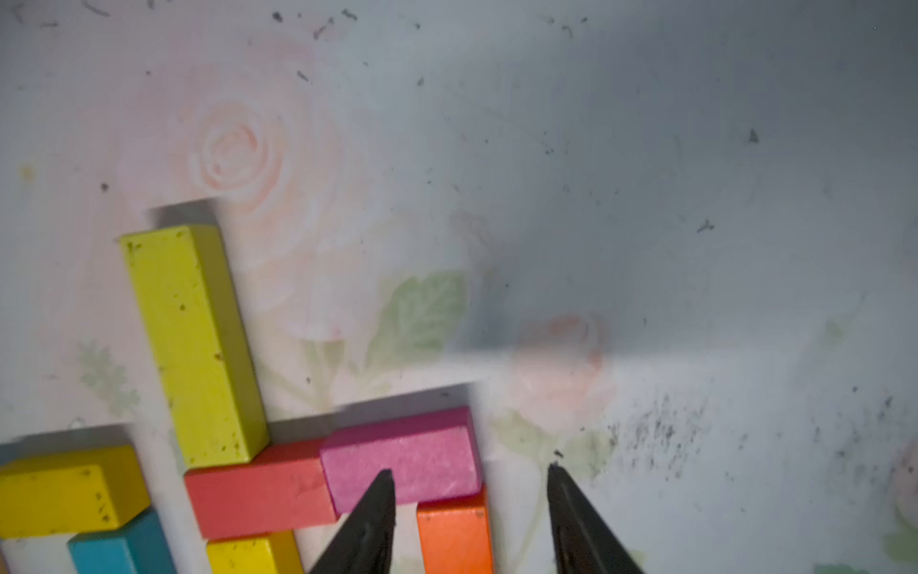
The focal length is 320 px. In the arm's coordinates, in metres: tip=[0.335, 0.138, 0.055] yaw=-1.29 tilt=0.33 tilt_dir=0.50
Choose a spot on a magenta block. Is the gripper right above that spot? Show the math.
Magenta block: pixel (428, 449)
Going straight down, the gripper lands at: (467, 424)
Offset right in the picture ≈ -0.014 m
Offset up in the picture ≈ -0.009 m
Picture right, in the arm's axes = (cos(yaw), sin(yaw)) = (cos(-1.29), sin(-1.29)) = (0.277, -0.961)
Picture up, in the arm's axes = (-sin(yaw), cos(yaw)) = (0.961, 0.277)
Move = offset right × picture right + offset up × picture up = -0.014 × (0.277, -0.961) + (-0.009) × (0.961, 0.277) = (-0.013, 0.011) m
Target = tip + move = (0.335, 0.138) + (-0.013, 0.011) = (0.322, 0.149) m
Distance to move = √((-0.013)² + 0.011²) = 0.017 m
Lined up (within 0.02 m)? 0.017 < 0.02, so yes
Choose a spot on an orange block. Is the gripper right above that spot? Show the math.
Orange block: pixel (454, 527)
Going straight down, the gripper lands at: (467, 424)
Offset right in the picture ≈ -0.004 m
Offset up in the picture ≈ -0.040 m
Picture right, in the arm's axes = (cos(yaw), sin(yaw)) = (cos(-1.29), sin(-1.29)) = (0.277, -0.961)
Picture up, in the arm's axes = (-sin(yaw), cos(yaw)) = (0.961, 0.277)
Move = offset right × picture right + offset up × picture up = -0.004 × (0.277, -0.961) + (-0.040) × (0.961, 0.277) = (-0.040, -0.007) m
Target = tip + move = (0.335, 0.138) + (-0.040, -0.007) = (0.295, 0.131) m
Distance to move = √((-0.040)² + (-0.007)²) = 0.041 m
Lined up (within 0.02 m)? 0.041 ≥ 0.02, so no
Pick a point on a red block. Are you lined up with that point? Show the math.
Red block: pixel (269, 495)
Going straight down, the gripper lands at: (467, 424)
Offset right in the picture ≈ -0.081 m
Offset up in the picture ≈ -0.033 m
Picture right, in the arm's axes = (cos(yaw), sin(yaw)) = (cos(-1.29), sin(-1.29)) = (0.277, -0.961)
Picture up, in the arm's axes = (-sin(yaw), cos(yaw)) = (0.961, 0.277)
Move = offset right × picture right + offset up × picture up = -0.081 × (0.277, -0.961) + (-0.033) × (0.961, 0.277) = (-0.054, 0.069) m
Target = tip + move = (0.335, 0.138) + (-0.054, 0.069) = (0.281, 0.207) m
Distance to move = √((-0.054)² + 0.069²) = 0.088 m
Lined up (within 0.02 m)? 0.088 ≥ 0.02, so no
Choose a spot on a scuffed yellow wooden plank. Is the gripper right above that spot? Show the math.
Scuffed yellow wooden plank: pixel (177, 258)
Going straight down, the gripper lands at: (467, 424)
Offset right in the picture ≈ -0.108 m
Offset up in the picture ≈ 0.057 m
Picture right, in the arm's axes = (cos(yaw), sin(yaw)) = (cos(-1.29), sin(-1.29)) = (0.277, -0.961)
Picture up, in the arm's axes = (-sin(yaw), cos(yaw)) = (0.961, 0.277)
Move = offset right × picture right + offset up × picture up = -0.108 × (0.277, -0.961) + 0.057 × (0.961, 0.277) = (0.025, 0.120) m
Target = tip + move = (0.335, 0.138) + (0.025, 0.120) = (0.360, 0.258) m
Distance to move = √(0.025² + 0.120²) = 0.123 m
Lined up (within 0.02 m)? 0.123 ≥ 0.02, so no
